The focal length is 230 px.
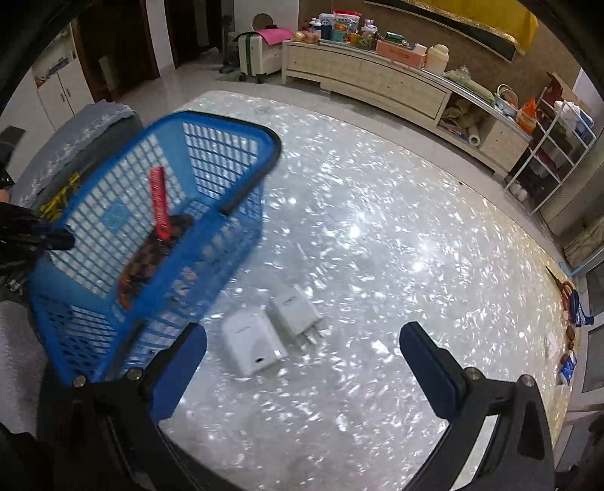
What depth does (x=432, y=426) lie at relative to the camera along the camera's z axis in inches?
7.65

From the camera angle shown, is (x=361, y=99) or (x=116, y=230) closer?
(x=116, y=230)

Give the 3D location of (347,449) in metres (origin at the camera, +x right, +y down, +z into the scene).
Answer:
(0.048, 0.213, 0.187)

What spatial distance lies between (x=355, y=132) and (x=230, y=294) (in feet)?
1.293

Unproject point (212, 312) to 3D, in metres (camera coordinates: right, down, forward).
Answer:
(-0.109, 0.066, 0.256)

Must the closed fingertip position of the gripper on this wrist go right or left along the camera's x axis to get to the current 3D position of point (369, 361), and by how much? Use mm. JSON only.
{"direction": "right", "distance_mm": 73}

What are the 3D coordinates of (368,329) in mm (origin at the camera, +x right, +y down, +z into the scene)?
(75, 85, 254)

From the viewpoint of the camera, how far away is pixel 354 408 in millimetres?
211

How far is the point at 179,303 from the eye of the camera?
7.16 inches

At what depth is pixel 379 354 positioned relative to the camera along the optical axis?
24.0cm

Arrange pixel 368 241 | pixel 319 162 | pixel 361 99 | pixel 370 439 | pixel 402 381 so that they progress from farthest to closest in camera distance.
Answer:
pixel 361 99 → pixel 319 162 → pixel 368 241 → pixel 402 381 → pixel 370 439

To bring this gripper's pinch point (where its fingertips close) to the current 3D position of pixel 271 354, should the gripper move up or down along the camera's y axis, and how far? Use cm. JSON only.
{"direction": "down", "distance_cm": 6.2}

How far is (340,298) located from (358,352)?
0.222ft

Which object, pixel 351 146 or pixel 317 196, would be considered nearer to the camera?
pixel 317 196

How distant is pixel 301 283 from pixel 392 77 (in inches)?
58.71

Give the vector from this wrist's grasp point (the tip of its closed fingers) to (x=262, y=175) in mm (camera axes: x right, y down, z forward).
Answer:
(-31, -95, 31)

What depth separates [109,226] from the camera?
0.750 ft

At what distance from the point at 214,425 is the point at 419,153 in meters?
1.456

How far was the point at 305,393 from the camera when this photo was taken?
220 millimetres

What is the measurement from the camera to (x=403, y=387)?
0.724 ft

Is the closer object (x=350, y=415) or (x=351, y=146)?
(x=350, y=415)

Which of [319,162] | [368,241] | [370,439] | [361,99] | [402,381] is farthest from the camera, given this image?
[361,99]

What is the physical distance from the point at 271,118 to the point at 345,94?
1.276 metres

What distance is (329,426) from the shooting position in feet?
0.661

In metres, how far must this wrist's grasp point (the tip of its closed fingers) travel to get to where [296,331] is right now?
0.104

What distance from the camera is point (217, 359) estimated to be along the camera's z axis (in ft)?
0.759

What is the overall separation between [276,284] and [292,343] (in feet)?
0.239
